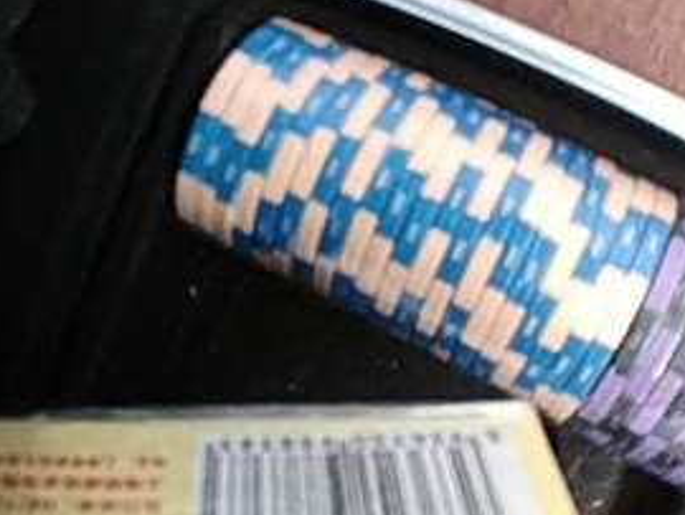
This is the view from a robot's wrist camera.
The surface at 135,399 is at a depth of 148 millimeters.
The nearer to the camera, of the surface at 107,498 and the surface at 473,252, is the surface at 107,498.
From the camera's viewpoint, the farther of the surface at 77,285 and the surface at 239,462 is the surface at 77,285.
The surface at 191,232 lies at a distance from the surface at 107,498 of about 78 millimeters.
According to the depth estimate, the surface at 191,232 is 141 millimeters from the camera.
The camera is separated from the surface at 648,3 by 149 millimeters.
